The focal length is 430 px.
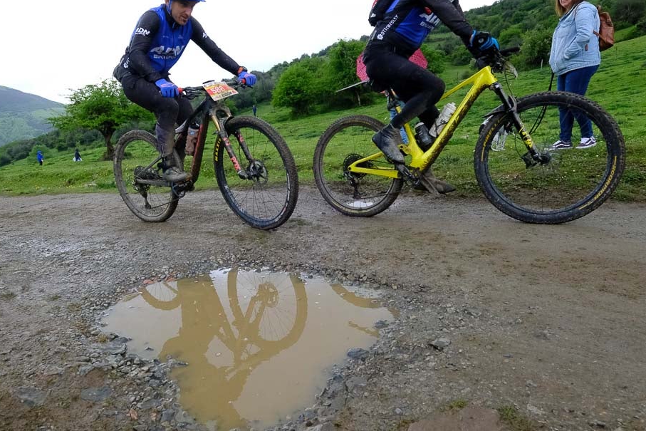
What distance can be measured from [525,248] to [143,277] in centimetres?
319

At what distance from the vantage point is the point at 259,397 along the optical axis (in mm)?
2070

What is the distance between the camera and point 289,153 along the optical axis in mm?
4601

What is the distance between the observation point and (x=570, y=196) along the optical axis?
4870 millimetres

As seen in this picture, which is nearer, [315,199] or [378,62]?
[378,62]

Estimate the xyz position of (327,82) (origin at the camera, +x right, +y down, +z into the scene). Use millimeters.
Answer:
(319, -18848, 61003)

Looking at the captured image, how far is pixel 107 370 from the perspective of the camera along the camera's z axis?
2267 millimetres

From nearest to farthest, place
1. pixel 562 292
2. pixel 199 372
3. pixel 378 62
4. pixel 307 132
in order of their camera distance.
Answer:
pixel 199 372 → pixel 562 292 → pixel 378 62 → pixel 307 132

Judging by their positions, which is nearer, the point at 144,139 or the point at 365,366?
the point at 365,366

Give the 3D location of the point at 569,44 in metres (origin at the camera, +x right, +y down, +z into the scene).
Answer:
(3.55, -2.50, 6.59)

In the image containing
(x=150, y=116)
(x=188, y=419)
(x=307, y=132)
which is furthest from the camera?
(x=150, y=116)

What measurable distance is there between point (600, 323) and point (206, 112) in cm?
423

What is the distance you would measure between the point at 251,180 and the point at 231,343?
2523 mm

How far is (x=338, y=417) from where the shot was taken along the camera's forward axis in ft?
6.10

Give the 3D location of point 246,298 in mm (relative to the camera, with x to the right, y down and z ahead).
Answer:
(-587, 623, 3224)

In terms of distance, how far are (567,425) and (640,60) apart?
4286 centimetres

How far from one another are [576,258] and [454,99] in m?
2.40

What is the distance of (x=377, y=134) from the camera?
490cm

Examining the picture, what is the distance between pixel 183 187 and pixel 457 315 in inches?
151

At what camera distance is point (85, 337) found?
262 centimetres

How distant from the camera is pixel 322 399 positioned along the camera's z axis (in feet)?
6.60

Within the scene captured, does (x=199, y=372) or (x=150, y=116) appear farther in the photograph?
(x=150, y=116)

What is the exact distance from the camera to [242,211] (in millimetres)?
5081
